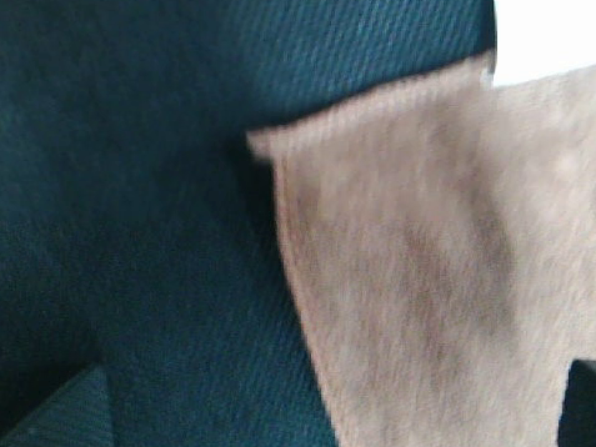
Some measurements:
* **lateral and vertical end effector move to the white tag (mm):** right by 52, up by 69
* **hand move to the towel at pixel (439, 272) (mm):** right by 25, up by 14, forward by 33
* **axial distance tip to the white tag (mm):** 51
